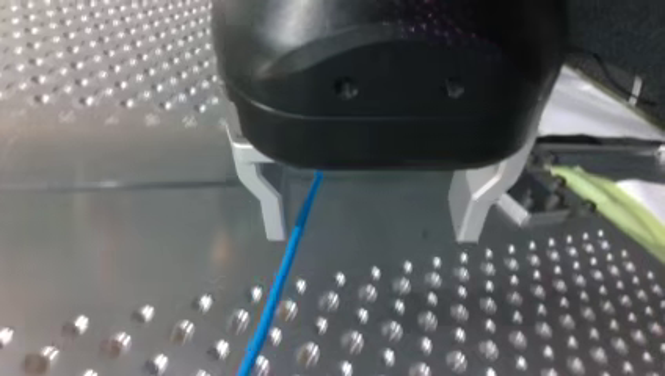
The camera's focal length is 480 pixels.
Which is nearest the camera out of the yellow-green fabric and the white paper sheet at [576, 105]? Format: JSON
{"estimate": "yellow-green fabric"}

